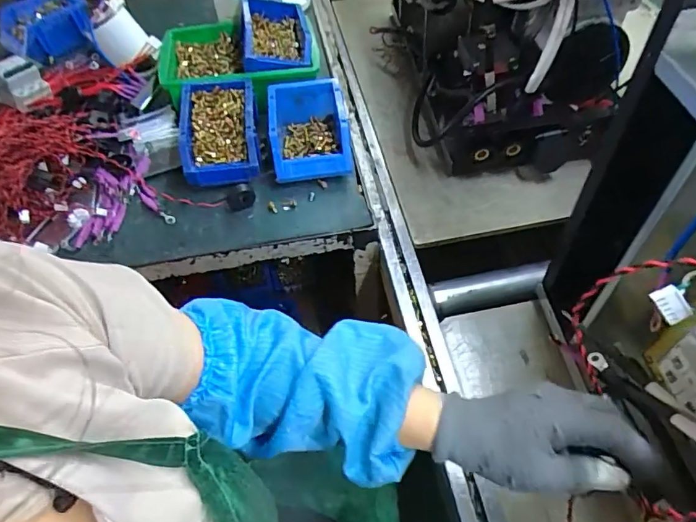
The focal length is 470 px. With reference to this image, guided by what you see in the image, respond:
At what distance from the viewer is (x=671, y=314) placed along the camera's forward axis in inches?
11.35

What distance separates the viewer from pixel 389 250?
25.08 inches

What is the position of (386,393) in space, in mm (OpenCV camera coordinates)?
(29, 101, 361)

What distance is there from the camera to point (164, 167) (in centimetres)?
69.3

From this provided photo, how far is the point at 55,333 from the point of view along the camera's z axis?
23.2cm

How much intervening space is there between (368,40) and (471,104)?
405 millimetres

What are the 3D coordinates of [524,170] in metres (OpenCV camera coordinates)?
(0.262, -0.135, 0.693)

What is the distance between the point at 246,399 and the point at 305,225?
0.31m

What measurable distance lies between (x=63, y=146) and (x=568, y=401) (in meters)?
0.68

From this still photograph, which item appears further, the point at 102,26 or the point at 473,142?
the point at 102,26

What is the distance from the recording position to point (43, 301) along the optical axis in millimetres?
234

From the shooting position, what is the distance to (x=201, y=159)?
2.162 ft

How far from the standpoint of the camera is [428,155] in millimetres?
712

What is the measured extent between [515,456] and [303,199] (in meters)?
0.44

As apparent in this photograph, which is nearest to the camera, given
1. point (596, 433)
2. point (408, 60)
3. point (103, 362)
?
point (103, 362)

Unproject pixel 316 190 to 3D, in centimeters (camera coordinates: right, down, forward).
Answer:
(-4.4, -10.1, 67.6)

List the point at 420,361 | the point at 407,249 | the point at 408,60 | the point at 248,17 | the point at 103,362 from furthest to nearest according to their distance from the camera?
the point at 408,60 → the point at 248,17 → the point at 407,249 → the point at 420,361 → the point at 103,362

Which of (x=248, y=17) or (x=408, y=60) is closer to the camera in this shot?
(x=248, y=17)

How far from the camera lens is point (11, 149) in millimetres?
642

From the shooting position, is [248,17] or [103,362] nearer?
[103,362]

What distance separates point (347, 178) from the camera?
2.208ft

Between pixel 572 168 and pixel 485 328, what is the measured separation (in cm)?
29.2

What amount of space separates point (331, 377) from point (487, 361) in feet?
0.87
